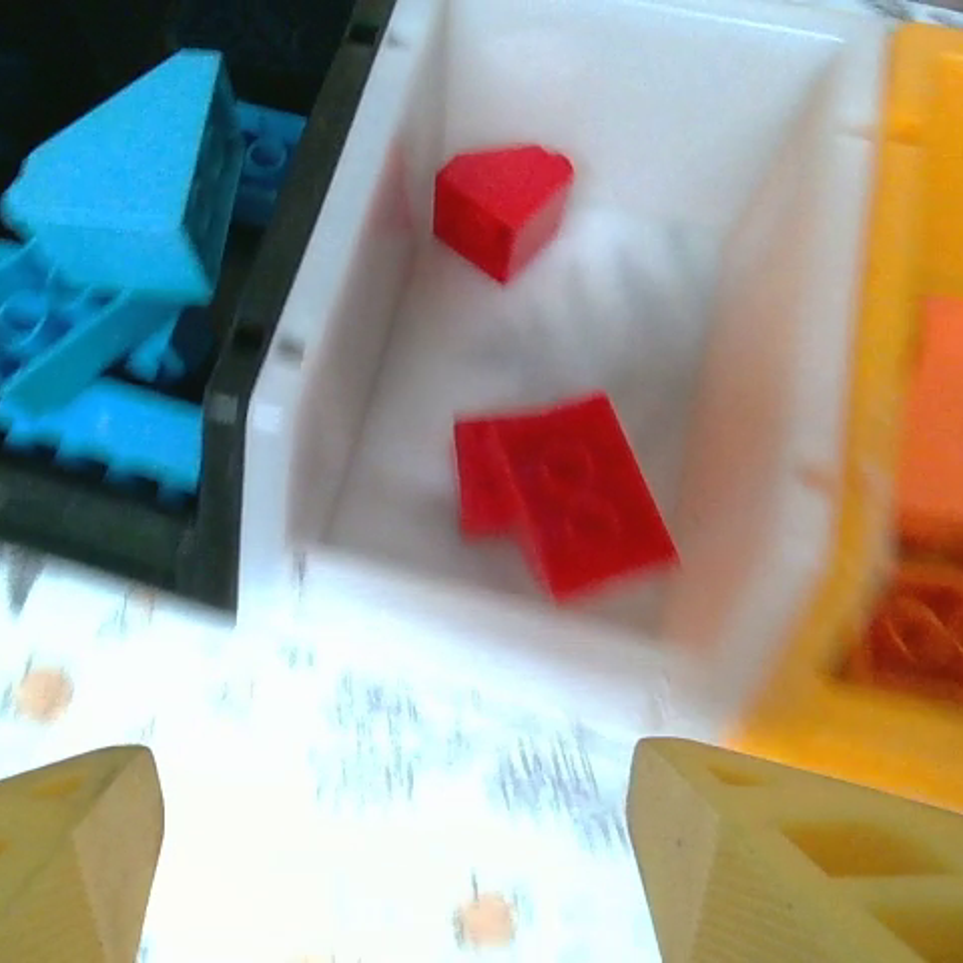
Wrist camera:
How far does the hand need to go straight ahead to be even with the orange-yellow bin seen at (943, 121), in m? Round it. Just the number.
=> 0.15
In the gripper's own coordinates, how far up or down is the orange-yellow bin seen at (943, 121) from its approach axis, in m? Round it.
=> up 0.07
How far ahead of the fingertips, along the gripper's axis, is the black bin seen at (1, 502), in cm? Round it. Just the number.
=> 11
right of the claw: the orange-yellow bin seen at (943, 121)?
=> yes
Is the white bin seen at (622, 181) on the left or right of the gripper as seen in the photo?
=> right
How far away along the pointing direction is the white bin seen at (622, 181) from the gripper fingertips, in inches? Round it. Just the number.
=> 8
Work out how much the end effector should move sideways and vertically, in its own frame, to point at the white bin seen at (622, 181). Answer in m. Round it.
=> right 0.08, up 0.05
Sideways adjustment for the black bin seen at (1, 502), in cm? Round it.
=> left 10
